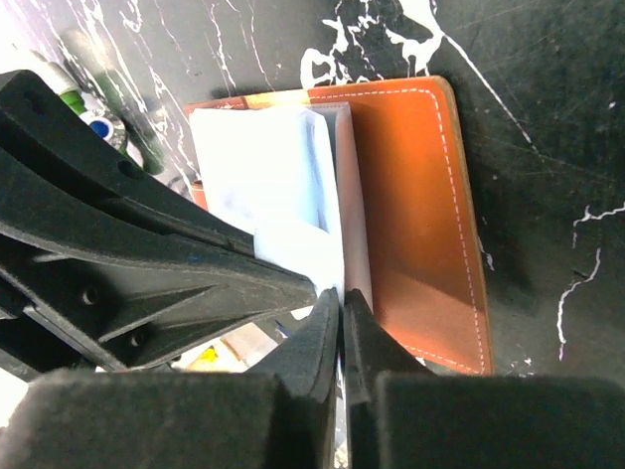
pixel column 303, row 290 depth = 6.5 inches
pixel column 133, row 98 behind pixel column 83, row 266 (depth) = 6.4 inches
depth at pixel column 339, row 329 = 4.5 inches
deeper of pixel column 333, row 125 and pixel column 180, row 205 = Pixel column 180, row 205
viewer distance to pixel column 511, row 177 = 4.2 inches
